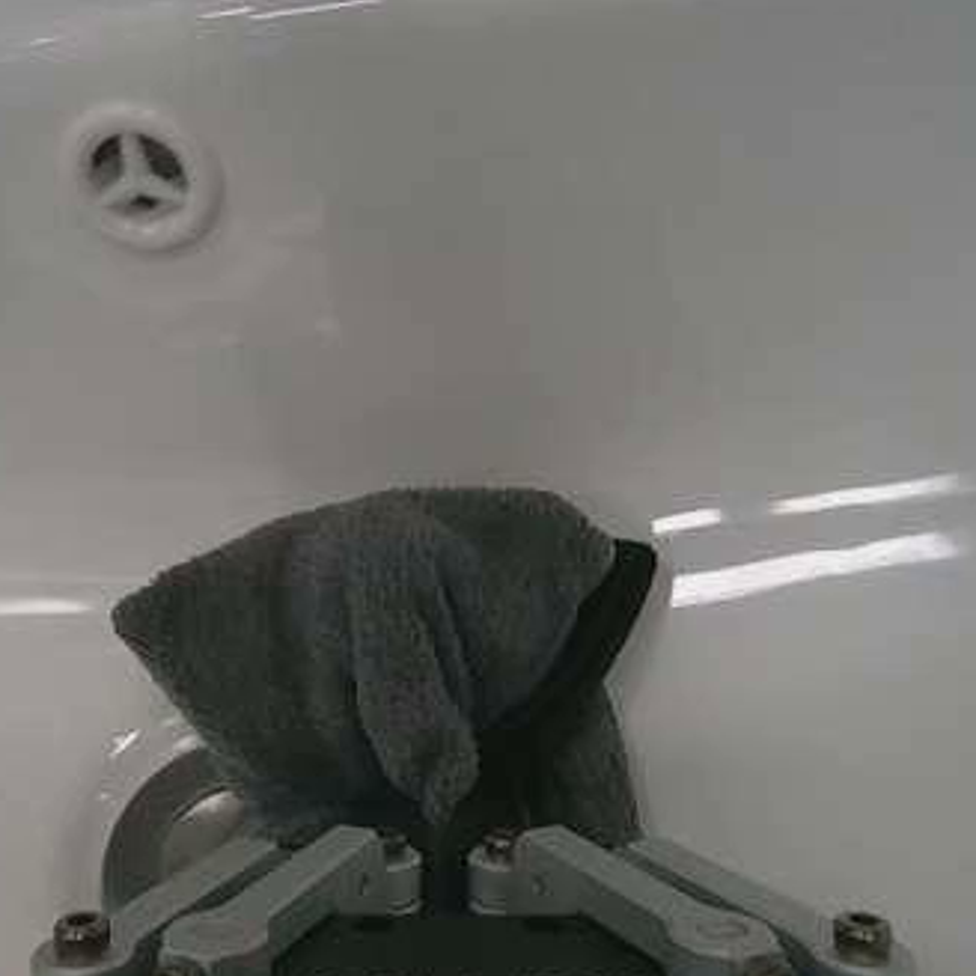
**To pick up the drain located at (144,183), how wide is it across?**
Approx. 0.028 metres.

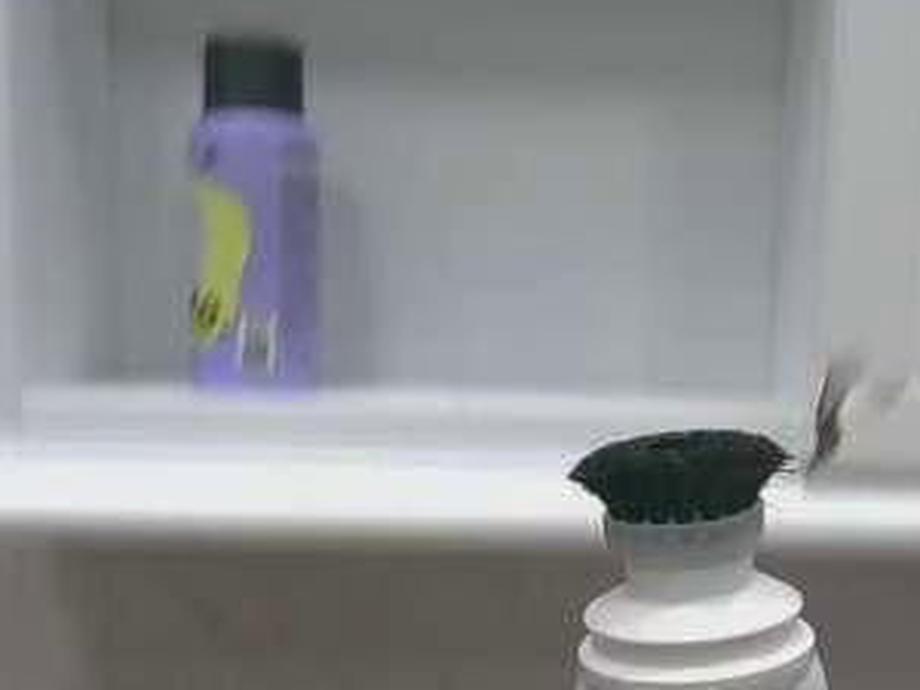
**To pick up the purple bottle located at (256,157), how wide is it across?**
Approx. 0.039 metres.

